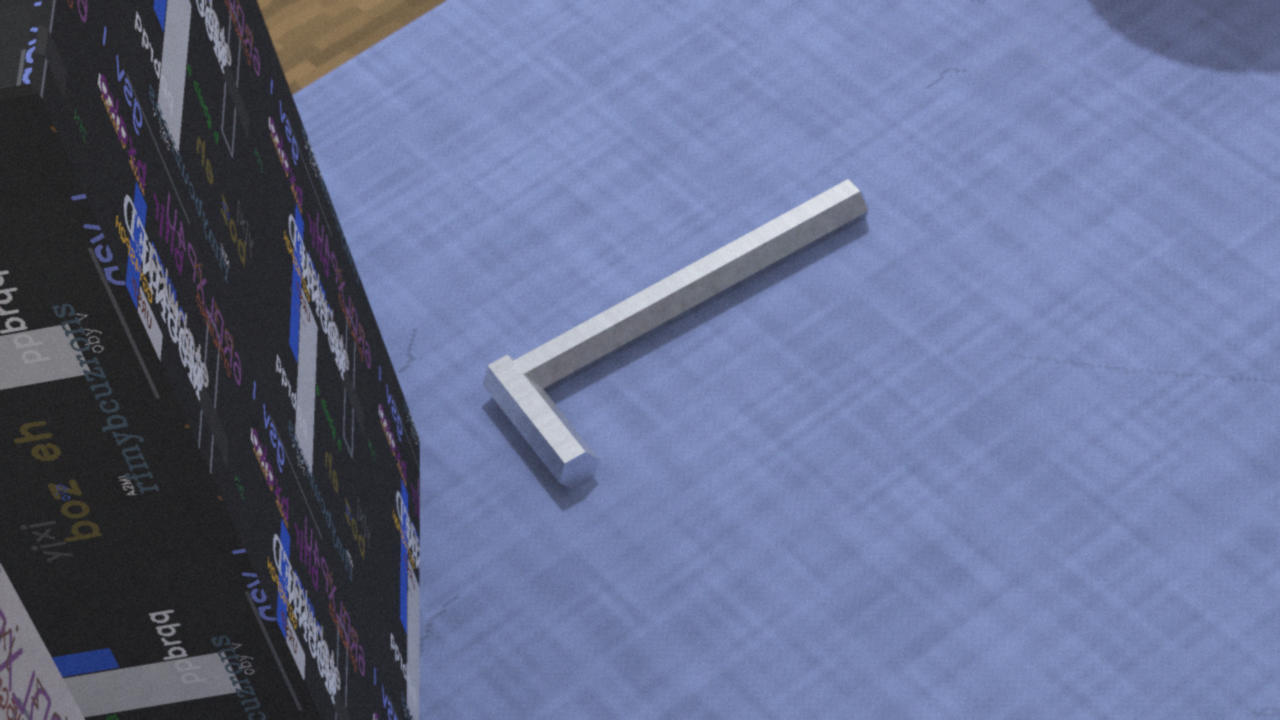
**How much further away from here is the surface at (x=408, y=554) than the surface at (x=161, y=337), in millimetres? Digits only.**
115

**How much further away from here is the hex key @ (x=648, y=318) than the surface at (x=173, y=304), in millimetres? Digits only.**
136

**How much further away from here is the surface at (x=529, y=19) than the surface at (x=24, y=679), in millimetres? Digits only.**
283

**I want to know how far the surface at (x=206, y=357) is from the camera. I need it in millimetres. Digits only.**
348

**Range to the surface at (x=71, y=14), in millimetres? Digits only.**
317

**need distance the hex key @ (x=648, y=318) to the surface at (x=408, y=554)
I need it in millimetres. Digits only.**
57

